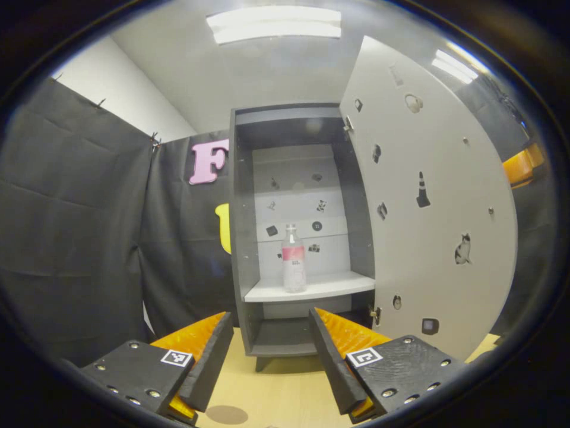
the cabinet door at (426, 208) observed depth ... 262mm
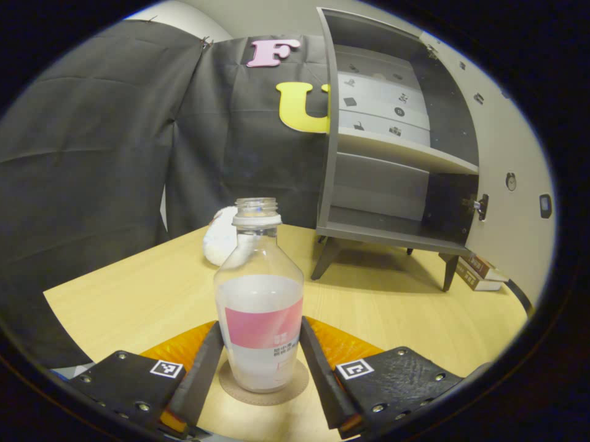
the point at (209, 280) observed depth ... 400mm
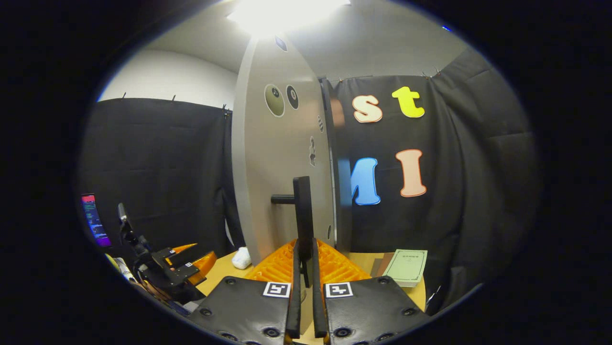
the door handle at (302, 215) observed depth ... 120mm
